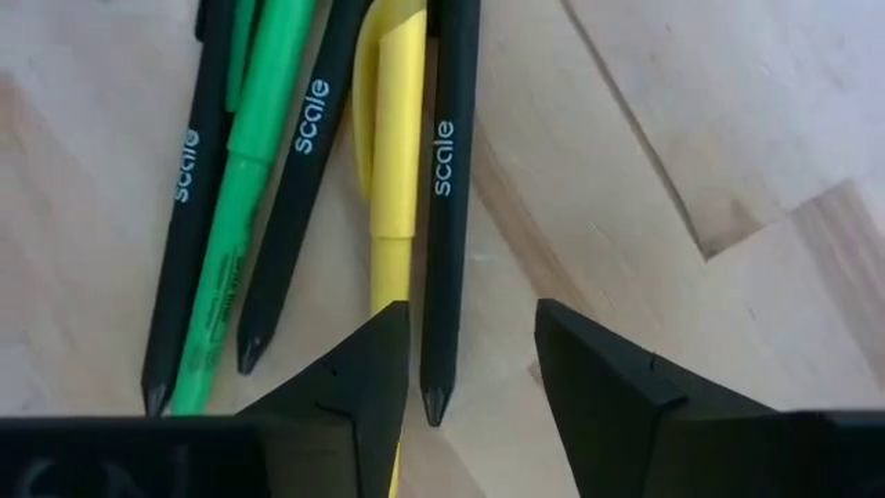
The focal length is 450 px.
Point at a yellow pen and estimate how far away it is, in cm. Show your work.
Pixel: (389, 64)
Opposite edges: (356, 154), (418, 158)
Size in pixels = √((418 − 356)² + (158 − 154)²) = 62 px
Physical size ≈ 1.6 cm
Depth = focal length × physical size / size in pixels = 450 × 1.6 / 62 = 11.6 cm
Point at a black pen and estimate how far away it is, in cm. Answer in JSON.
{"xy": [333, 68], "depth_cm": 11.0}
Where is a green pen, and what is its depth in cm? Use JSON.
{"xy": [263, 94], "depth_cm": 11.0}
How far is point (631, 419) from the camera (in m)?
0.067
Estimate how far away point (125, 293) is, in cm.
12.6
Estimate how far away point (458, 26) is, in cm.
10.9
